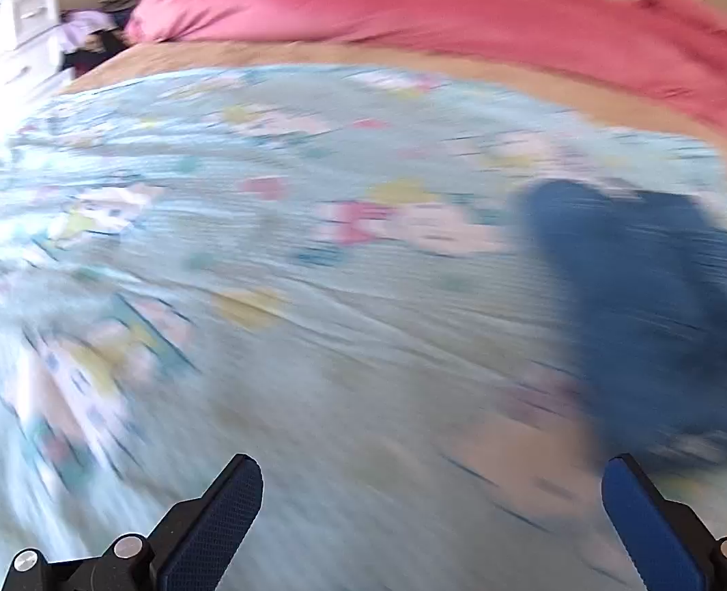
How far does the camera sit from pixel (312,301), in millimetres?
209 millimetres
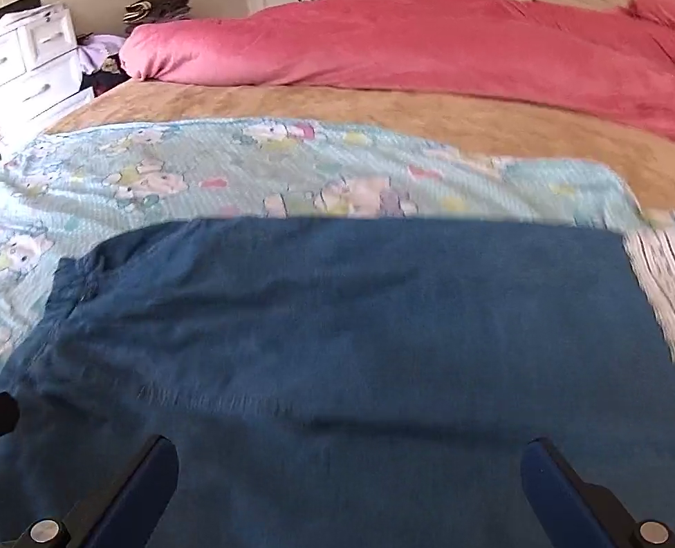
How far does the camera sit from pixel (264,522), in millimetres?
160 millimetres
